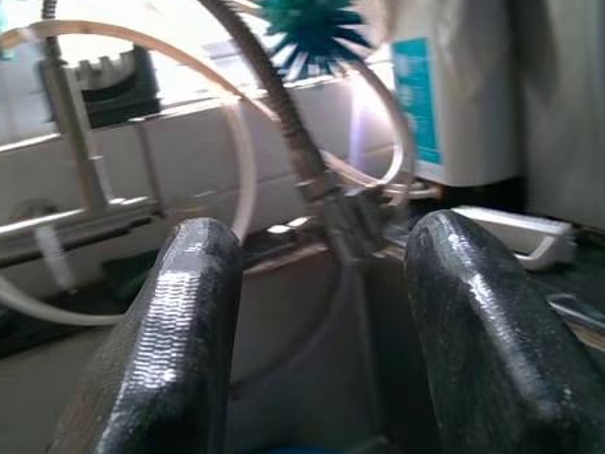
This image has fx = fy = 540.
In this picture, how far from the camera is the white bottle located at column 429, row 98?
The depth is 40.1 cm.

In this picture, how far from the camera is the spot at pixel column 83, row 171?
The depth is 37.2 cm.

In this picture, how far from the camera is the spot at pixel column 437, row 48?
The depth is 37.1 cm.

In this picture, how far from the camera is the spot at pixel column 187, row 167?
The depth is 43.2 cm.

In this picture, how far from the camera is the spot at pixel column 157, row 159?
The depth is 42.1 cm.

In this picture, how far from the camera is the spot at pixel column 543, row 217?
The depth is 37.2 cm.

